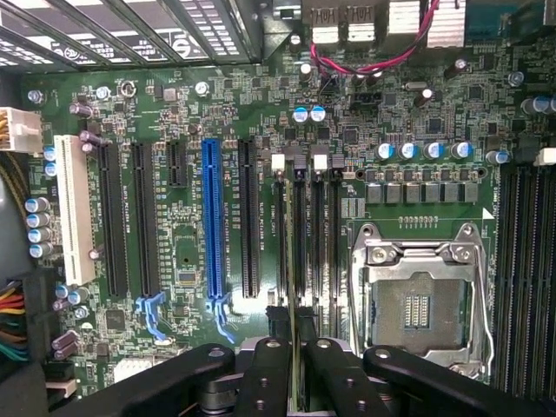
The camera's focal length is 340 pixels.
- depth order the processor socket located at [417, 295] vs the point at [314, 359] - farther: The processor socket located at [417, 295].
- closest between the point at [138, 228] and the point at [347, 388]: The point at [347, 388].
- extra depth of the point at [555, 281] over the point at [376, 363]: 0.10 m.
